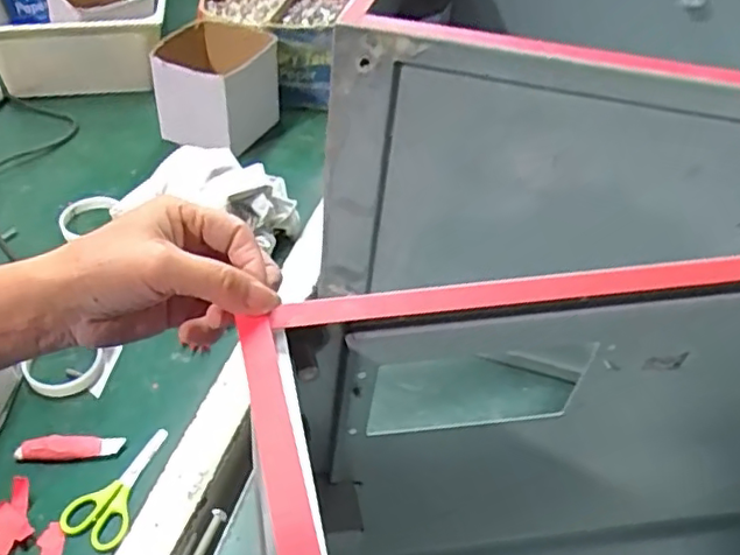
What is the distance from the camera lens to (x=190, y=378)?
68.7 cm

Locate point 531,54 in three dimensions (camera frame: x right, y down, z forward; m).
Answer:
(0.110, -0.156, 0.564)

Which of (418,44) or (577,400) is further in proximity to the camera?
(418,44)

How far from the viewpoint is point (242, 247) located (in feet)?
1.083

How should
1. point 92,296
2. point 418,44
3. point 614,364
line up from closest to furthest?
point 92,296
point 614,364
point 418,44

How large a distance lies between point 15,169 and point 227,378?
47.8 centimetres

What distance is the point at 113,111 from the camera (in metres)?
1.073

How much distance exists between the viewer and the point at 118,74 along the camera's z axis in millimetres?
1096

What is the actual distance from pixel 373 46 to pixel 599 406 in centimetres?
31.9

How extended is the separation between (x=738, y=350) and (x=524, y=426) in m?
0.124

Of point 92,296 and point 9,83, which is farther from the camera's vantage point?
point 9,83

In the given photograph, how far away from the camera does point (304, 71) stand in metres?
1.068

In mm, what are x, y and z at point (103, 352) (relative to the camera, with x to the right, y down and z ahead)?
(-285, 79, 696)

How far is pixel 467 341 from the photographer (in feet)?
1.266

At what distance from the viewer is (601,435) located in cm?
48.3

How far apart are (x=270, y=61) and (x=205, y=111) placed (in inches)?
4.65

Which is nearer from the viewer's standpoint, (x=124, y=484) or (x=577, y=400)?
(x=577, y=400)

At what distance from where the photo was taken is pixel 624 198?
0.619m

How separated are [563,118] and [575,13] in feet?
0.968

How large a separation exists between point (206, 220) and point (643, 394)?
11.48 inches

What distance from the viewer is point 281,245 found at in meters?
0.841

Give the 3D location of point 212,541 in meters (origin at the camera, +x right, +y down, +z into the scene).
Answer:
(-0.138, 0.231, 0.566)

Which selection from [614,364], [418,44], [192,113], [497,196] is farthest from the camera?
[192,113]
